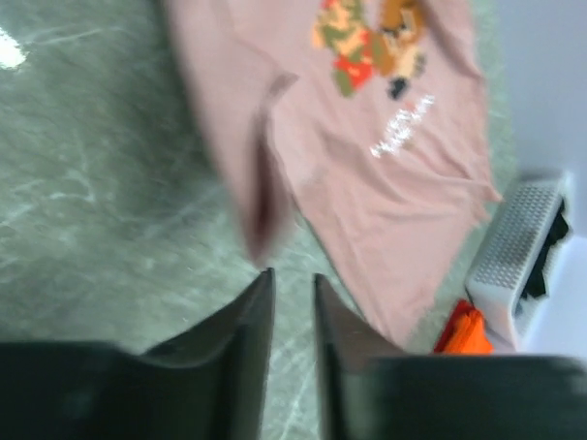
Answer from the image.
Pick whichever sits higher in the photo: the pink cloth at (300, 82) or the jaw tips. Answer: The pink cloth at (300, 82) is higher in the photo.
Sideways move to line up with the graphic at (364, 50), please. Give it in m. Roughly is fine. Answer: I'd say 0.06 m right.
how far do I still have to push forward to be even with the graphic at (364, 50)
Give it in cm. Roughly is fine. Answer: About 32 cm, forward only.
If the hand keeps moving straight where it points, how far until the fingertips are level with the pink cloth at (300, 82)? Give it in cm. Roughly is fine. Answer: Roughly 25 cm.
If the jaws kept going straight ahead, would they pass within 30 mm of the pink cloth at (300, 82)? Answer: no
